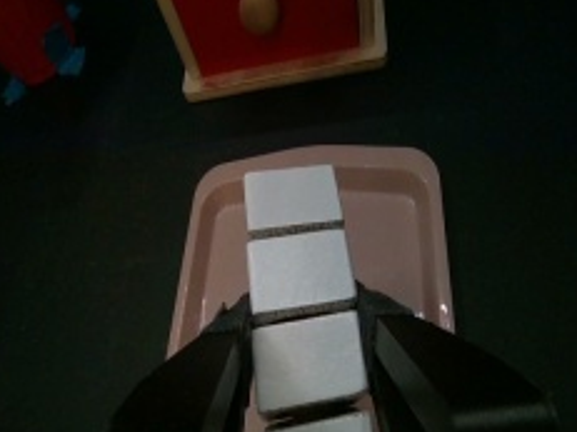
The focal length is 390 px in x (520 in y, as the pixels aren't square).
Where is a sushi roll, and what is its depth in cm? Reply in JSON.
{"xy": [298, 270], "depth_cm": 13.2}
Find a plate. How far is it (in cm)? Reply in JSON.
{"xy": [410, 245], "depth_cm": 22.0}
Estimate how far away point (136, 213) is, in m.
0.266
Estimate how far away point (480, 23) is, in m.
0.265
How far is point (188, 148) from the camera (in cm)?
27.8
